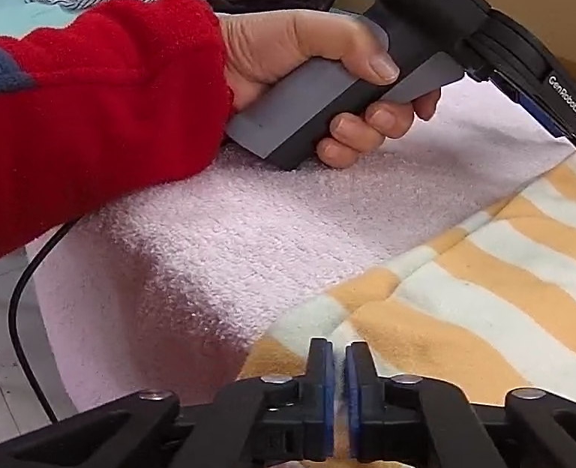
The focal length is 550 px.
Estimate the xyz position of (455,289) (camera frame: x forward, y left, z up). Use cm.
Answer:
(19.0, -5.9, -2.0)

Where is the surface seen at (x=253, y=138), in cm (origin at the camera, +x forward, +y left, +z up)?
(27.7, 1.8, 4.8)

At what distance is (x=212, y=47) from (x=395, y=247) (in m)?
0.126

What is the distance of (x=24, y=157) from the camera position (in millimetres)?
223

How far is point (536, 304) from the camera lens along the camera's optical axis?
18.5 centimetres

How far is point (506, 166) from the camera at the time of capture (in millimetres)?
305

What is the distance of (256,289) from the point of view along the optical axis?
0.666 feet

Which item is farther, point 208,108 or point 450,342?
point 208,108

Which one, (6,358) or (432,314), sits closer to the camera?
(432,314)

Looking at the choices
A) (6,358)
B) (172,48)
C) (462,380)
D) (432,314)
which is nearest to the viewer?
(462,380)

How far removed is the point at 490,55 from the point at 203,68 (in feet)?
0.445

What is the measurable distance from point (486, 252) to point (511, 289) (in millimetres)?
23

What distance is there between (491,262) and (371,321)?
0.063m

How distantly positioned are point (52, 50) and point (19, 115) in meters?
0.035

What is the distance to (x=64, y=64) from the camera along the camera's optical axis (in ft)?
0.749

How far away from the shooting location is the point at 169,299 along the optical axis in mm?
215

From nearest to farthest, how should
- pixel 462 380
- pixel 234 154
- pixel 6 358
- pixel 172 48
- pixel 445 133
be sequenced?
pixel 462 380, pixel 172 48, pixel 234 154, pixel 445 133, pixel 6 358

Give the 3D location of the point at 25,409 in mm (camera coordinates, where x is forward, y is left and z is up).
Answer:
(948, 506, -335)

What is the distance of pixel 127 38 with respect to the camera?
0.244 m

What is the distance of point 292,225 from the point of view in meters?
0.242

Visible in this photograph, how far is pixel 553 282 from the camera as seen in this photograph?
197mm

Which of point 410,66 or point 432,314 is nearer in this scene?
point 432,314

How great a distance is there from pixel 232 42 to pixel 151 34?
1.82 inches
